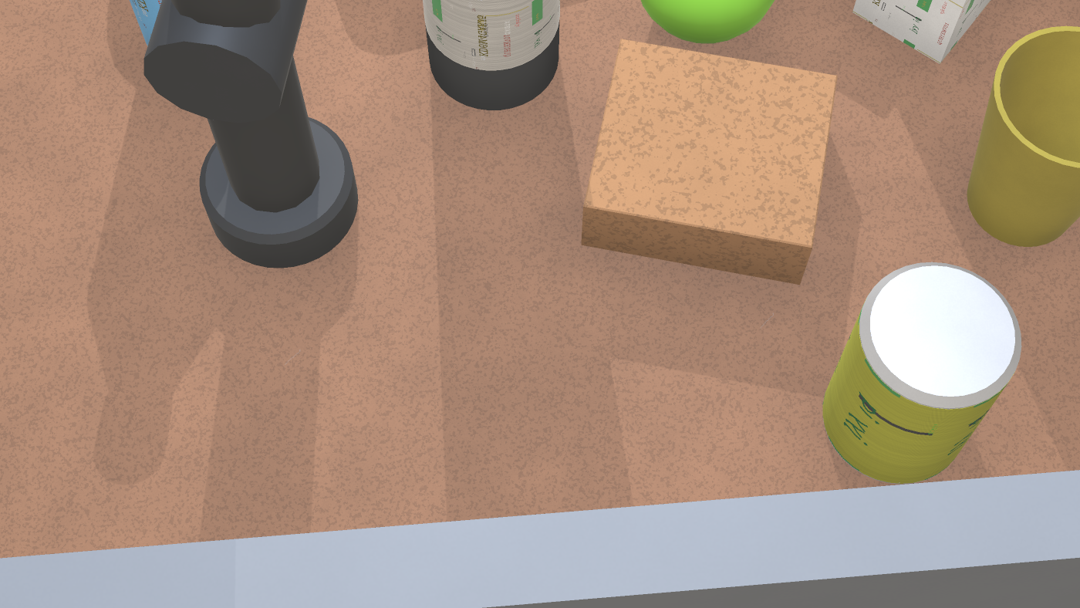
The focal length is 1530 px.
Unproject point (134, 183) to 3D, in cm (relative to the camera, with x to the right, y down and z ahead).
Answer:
(-22.8, -6.8, 86.1)

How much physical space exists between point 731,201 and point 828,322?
0.086 meters

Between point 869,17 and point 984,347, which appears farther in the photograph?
point 869,17

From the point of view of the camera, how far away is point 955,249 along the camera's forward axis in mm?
843

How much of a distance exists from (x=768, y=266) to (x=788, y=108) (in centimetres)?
8.7

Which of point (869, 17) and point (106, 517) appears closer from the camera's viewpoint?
point (106, 517)

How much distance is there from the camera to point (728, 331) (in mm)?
821

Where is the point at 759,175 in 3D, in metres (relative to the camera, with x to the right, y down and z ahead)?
(0.116, -0.068, 0.813)

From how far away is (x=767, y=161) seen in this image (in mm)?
816

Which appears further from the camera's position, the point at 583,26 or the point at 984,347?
the point at 583,26

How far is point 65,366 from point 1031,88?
53.3 centimetres

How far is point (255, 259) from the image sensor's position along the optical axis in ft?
2.715

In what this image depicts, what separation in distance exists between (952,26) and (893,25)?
4.1 cm

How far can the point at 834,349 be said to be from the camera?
817 mm

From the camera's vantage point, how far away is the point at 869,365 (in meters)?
0.698

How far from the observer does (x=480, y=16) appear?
803mm

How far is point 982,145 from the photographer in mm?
803
